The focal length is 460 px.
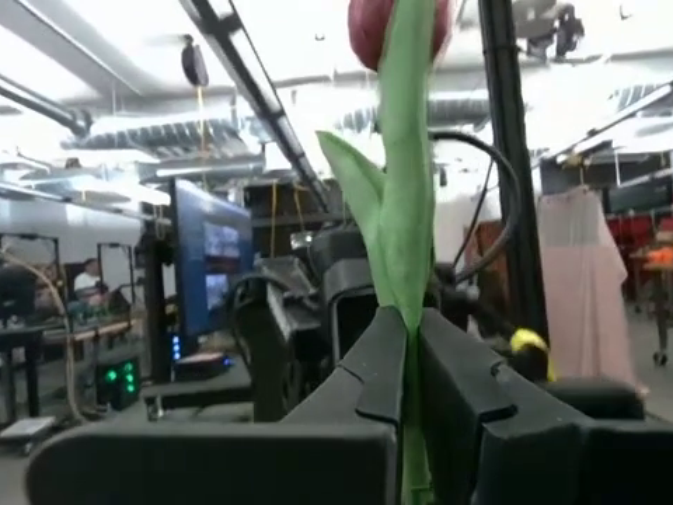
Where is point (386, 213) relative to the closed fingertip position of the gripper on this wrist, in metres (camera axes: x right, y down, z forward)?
(-0.005, -0.030, 0.009)

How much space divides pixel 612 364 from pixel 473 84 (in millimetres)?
2752

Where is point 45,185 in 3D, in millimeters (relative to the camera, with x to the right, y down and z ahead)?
(-3194, -733, 5222)

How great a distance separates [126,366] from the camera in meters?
4.635

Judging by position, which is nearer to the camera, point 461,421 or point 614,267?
point 461,421

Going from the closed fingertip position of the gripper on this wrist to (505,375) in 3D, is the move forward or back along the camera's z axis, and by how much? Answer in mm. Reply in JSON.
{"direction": "back", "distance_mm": 39}

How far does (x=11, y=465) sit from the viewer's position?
333.9 cm

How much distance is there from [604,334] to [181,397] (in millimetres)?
3524

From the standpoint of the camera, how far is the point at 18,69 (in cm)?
390.1

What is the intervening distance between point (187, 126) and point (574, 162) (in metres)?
4.430

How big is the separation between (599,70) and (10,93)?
5.224 meters

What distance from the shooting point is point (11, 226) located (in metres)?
5.115

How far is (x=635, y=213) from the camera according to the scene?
5279 millimetres

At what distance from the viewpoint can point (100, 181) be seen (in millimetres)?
5270

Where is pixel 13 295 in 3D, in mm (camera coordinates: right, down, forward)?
(-2754, 367, 4059)

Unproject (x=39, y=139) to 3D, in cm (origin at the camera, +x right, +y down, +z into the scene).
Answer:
(-298.8, -114.1, 479.8)

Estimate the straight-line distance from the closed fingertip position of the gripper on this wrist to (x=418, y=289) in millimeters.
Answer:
11

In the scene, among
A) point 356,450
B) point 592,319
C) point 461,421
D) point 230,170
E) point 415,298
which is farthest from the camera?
point 230,170

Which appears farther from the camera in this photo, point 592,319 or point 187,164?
point 187,164

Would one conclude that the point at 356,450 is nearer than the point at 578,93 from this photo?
Yes

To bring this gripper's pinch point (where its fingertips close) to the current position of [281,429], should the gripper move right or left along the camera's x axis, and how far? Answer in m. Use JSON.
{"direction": "left", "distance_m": 0.023}

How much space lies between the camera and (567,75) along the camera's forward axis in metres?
4.088

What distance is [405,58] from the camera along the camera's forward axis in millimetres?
109

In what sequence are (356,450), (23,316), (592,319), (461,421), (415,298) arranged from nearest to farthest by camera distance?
1. (356,450)
2. (461,421)
3. (415,298)
4. (592,319)
5. (23,316)

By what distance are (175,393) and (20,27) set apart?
3466 mm

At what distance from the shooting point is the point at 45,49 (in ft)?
12.093

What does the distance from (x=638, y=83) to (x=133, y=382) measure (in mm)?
5672
